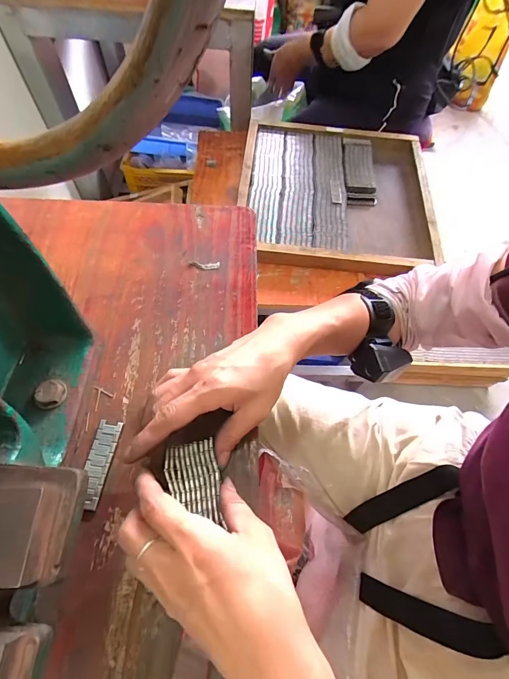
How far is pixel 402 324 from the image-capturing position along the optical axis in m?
0.364

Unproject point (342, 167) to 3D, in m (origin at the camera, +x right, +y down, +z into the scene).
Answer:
(0.193, -0.375, 0.746)

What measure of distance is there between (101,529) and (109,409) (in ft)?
0.300

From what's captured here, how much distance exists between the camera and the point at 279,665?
0.552 feet

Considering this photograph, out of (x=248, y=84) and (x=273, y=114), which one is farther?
(x=273, y=114)

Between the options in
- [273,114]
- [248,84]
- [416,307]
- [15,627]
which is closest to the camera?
[15,627]

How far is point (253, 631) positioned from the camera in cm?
17.3

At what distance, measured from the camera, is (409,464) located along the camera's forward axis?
433 millimetres

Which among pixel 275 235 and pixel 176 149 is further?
pixel 176 149

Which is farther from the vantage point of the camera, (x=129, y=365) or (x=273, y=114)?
(x=273, y=114)

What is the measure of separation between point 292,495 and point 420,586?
197 millimetres

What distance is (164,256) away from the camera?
0.378 metres

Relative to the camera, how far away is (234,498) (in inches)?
9.60

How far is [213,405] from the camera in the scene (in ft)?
0.790

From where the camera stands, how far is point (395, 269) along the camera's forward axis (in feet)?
2.060

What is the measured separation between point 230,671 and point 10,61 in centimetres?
107.0

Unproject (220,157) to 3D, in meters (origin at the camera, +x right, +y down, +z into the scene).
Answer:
(-0.077, -0.417, 0.785)

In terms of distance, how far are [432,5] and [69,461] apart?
3.186 feet

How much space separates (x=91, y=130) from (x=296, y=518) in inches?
20.66

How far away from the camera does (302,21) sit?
175.5 centimetres

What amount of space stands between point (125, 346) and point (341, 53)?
0.774 meters

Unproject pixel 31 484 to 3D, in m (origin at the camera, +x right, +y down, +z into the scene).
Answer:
(-0.125, 0.081, 0.191)

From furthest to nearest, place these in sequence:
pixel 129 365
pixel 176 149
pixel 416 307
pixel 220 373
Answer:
1. pixel 176 149
2. pixel 416 307
3. pixel 129 365
4. pixel 220 373
